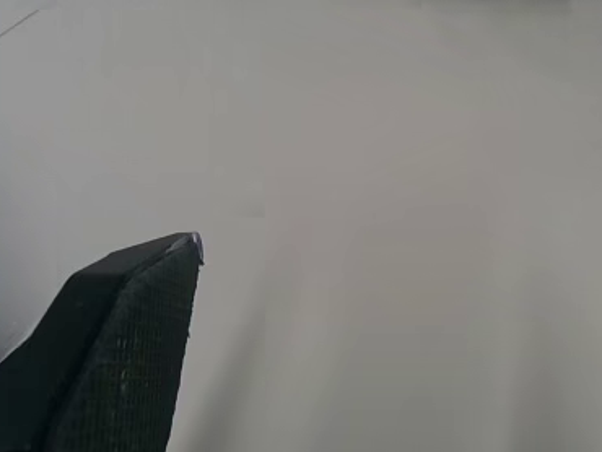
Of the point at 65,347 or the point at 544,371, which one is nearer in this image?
the point at 65,347

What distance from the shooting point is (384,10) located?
0.320m

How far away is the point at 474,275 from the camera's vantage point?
0.639 feet

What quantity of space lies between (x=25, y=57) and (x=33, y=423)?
0.301 meters

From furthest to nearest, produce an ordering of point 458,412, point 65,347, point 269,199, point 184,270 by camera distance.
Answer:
point 269,199, point 458,412, point 184,270, point 65,347

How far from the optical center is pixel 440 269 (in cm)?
19.8

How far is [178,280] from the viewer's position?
0.317 feet

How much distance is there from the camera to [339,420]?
0.169 metres

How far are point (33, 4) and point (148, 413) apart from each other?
1.136 ft

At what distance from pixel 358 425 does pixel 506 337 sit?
49 millimetres

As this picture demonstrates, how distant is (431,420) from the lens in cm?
16.6

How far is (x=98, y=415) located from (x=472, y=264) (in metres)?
0.149

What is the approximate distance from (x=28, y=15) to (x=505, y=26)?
0.254 meters

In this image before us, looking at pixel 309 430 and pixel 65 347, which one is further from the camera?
pixel 309 430

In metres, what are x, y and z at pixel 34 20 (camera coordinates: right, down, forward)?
(-0.141, -0.111, 0.352)

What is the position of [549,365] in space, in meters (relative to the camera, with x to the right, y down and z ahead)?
(0.068, 0.038, 0.172)

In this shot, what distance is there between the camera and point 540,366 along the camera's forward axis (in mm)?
172

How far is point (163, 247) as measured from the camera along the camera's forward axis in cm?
9.4

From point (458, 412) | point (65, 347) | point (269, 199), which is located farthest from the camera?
point (269, 199)

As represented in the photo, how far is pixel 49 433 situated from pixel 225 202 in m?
0.173

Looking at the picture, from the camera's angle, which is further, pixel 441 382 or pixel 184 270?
pixel 441 382

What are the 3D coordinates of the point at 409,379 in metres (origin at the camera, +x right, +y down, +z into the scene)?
(0.030, 0.042, 0.175)

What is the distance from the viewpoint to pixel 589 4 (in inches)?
11.97
